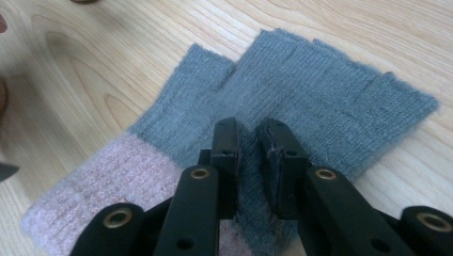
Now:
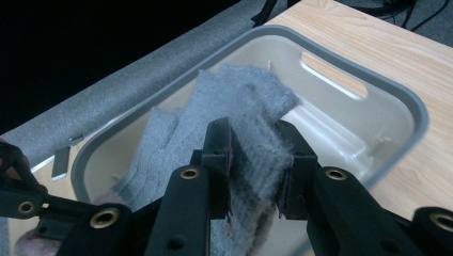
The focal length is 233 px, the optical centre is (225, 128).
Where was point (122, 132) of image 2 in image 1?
out of view
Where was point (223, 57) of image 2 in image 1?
out of view
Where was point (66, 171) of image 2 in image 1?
out of view
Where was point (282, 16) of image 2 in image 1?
out of view
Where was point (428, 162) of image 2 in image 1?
out of view
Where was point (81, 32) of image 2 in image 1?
out of view
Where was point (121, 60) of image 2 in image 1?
out of view
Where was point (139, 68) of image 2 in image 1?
out of view
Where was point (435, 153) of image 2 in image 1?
out of view
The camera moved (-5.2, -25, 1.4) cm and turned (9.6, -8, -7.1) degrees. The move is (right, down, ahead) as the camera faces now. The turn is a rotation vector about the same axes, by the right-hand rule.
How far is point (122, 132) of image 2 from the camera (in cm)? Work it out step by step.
Same point in image 1: out of view, so can't triangulate
Depth ≈ 24.0 cm
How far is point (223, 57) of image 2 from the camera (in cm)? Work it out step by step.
Same point in image 1: out of view, so can't triangulate
Depth ≈ 26.1 cm
